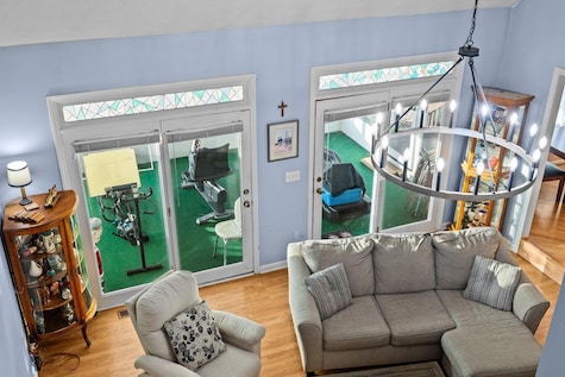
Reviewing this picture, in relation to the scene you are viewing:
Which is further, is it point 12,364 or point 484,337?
point 484,337

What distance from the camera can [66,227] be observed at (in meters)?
5.03

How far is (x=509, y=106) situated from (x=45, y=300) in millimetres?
5064

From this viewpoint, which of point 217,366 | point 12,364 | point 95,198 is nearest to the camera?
point 12,364

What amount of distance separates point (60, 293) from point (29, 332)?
41cm

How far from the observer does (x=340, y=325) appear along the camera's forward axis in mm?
5116

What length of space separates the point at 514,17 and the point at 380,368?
4.14 metres

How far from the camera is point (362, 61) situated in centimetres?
614

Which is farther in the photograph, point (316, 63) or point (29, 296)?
point (316, 63)

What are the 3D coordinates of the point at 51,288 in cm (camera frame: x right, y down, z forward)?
(-204, 89, 526)

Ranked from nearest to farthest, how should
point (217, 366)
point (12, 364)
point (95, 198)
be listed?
point (12, 364) < point (217, 366) < point (95, 198)

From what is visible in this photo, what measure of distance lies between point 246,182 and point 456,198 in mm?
3367

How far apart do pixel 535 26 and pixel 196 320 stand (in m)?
4.66

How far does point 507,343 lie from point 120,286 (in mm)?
3839

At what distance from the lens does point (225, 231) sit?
6.46 m

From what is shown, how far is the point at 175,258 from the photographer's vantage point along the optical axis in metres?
6.23

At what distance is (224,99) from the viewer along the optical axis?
5.79m

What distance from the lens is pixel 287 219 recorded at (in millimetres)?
6634

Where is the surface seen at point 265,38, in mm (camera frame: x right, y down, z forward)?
(-158, -1431, 5689)

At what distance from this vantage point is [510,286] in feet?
17.4

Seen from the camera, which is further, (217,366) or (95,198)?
(95,198)

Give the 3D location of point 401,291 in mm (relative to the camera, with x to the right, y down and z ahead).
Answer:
(1134, 987, 5590)

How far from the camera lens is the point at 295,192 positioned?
6523 millimetres
